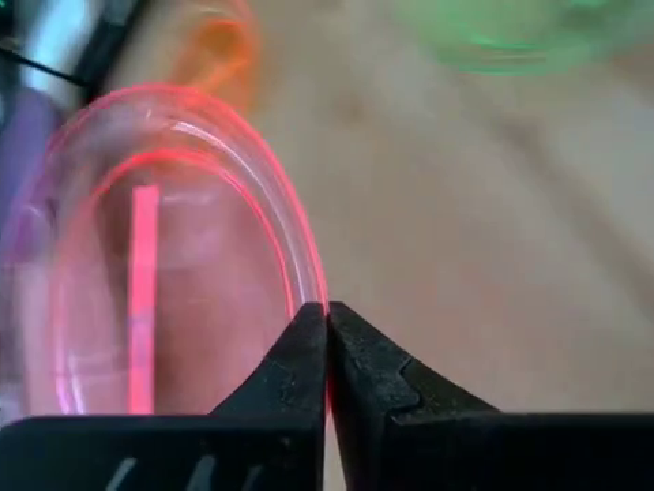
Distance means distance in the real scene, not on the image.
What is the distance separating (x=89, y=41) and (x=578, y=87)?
0.499 meters

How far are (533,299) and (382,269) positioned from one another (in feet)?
0.243

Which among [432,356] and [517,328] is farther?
[432,356]

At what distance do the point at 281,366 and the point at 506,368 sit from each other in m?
0.152

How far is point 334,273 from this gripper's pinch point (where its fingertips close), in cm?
14.7

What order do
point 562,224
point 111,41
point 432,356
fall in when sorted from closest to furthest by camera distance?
point 562,224, point 432,356, point 111,41

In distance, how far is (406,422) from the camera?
2.20 inches

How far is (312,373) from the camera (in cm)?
6.9

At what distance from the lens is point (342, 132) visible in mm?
266

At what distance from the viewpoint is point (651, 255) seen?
169 millimetres

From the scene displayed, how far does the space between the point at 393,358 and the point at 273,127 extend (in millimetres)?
256

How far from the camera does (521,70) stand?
8.10 inches

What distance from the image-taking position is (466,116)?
0.219 metres

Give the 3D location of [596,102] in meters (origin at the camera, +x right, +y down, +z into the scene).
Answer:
(0.107, -0.057, 0.186)

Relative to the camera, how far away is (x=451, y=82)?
0.226 meters

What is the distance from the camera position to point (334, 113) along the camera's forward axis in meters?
0.272

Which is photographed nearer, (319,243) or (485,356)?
(485,356)

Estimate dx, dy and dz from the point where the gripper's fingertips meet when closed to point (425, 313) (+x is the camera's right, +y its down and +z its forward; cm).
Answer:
(4.7, 1.3, 11.0)

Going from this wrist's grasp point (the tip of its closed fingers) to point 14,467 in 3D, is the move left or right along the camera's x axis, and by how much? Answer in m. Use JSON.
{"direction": "left", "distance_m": 0.026}

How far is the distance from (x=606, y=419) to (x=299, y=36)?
0.310 m

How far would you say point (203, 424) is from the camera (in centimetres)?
3.4

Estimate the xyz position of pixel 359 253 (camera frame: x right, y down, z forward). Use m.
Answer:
(0.017, 0.004, 0.249)

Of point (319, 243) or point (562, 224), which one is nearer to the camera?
point (562, 224)

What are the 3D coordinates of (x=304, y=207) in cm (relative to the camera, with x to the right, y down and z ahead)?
(-1.5, -2.3, 27.8)

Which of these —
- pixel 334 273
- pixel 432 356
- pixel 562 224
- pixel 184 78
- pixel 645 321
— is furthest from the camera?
pixel 184 78

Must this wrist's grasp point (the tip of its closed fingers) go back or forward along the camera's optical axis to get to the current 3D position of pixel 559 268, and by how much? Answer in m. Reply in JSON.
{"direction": "forward", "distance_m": 0.077}
